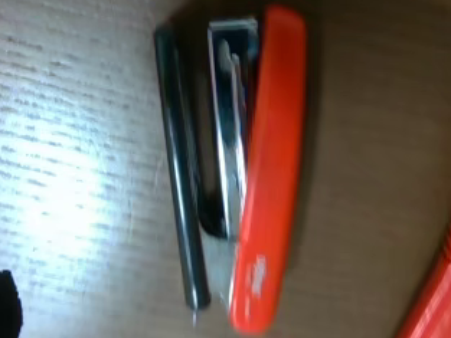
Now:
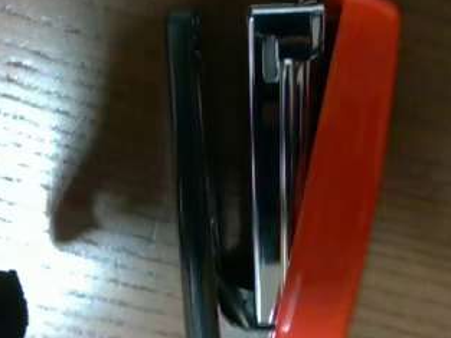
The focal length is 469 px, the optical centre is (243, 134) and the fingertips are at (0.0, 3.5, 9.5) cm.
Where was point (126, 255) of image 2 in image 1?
[136, 196]
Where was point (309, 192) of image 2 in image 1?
[253, 142]
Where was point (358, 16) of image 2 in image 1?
[277, 27]
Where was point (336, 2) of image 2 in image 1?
[265, 17]
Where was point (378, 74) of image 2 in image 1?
[292, 63]
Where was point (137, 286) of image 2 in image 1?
[145, 220]
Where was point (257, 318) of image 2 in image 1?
[226, 232]
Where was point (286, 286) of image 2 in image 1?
[244, 207]
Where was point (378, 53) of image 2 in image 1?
[292, 51]
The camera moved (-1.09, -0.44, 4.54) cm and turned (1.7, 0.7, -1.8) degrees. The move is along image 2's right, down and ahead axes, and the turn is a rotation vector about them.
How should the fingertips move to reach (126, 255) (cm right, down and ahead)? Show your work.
Same point in image 1: (136, 196)
Lens distortion: small
Without the rotation = (136, 196) rotated by (-1.7, -0.7, 1.8) degrees = (127, 207)
Shift in y = 207 − 255 = -48 px
Pixels from centre = 207 − 134 = 73 px
Depth = (focal length × move down − pixels from centre × move ahead) ÷ shift = (469 × (-0.44) − 73 × 4.54) ÷ (-48) = (-206.36 − 331.42) ÷ (-48) = -537.78 ÷ (-48) = 11.2 cm
Right of the camera = (x − centre x) × depth ÷ focal length = (126 − 243) × 11.2 ÷ 469 = -2.8 cm
Down from the camera = (y − centre y) × depth ÷ focal length = (255 − 134) × 11.2 ÷ 469 = 2.9 cm
From the fingertips = (right, down, depth) − fingertips = (-2.8, 2.9, 11.2) − (0.0, 3.5, 9.5) = (-2.8, -0.6, 1.7) cm
Between the fingers? no
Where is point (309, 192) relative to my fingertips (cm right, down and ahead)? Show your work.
Same point in image 1: (253, 142)
Lens distortion: small
Without the rotation = (253, 142) rotated by (-1.7, -0.7, 1.8) degrees = (247, 156)
Shift in x = 247 − 309 = -62 px
Pixels from centre = 247 − 243 = 4 px
Depth = (focal length × move right − pixels from centre × move ahead) ÷ shift = (469 × (-1.09) − 4 × 4.54) ÷ (-62) = (-511.21 − 18.16) ÷ (-62) = -529.37 ÷ (-62) = 8.5 cm
Right of the camera = (x − centre x) × depth ÷ focal length = (309 − 243) × 8.5 ÷ 469 = 1.2 cm
Down from the camera = (y − centre y) × depth ÷ focal length = (192 − 134) × 8.5 ÷ 469 = 1.1 cm
From the fingertips = (right, down, depth) − fingertips = (1.2, 1.1, 8.5) − (0.0, 3.5, 9.5) = (1.2, -2.4, -1.0) cm
Between the fingers? no
